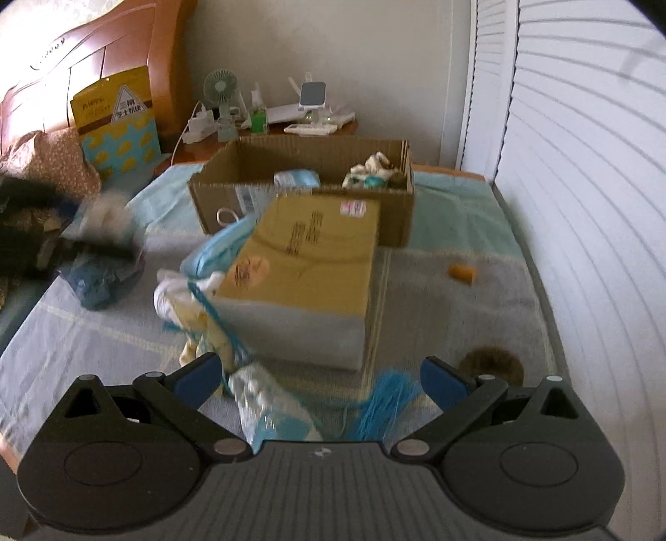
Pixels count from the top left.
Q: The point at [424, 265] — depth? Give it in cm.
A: 27.6 centimeters
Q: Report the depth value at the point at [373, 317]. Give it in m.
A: 0.237 meters
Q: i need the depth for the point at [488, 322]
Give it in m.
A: 0.220 meters
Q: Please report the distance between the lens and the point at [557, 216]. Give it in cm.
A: 24.0 centimeters
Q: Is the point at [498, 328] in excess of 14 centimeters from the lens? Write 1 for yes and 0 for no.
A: 1
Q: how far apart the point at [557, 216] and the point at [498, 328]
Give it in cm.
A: 14.3 centimeters
